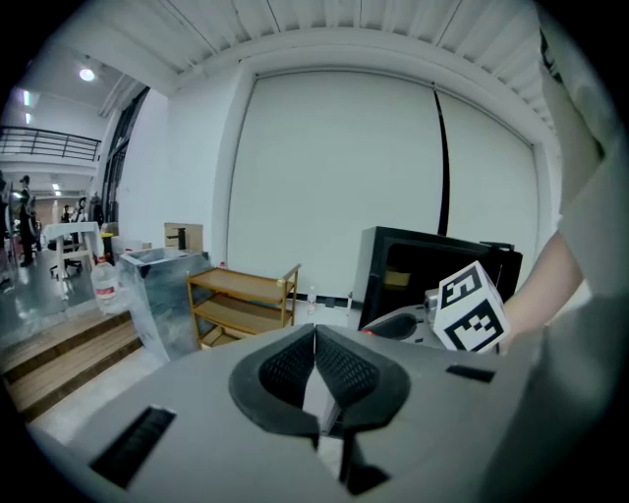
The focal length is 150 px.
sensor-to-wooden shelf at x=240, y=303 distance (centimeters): 104.9
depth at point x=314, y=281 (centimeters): 117.5
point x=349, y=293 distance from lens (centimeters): 115.6
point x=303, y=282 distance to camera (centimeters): 118.7
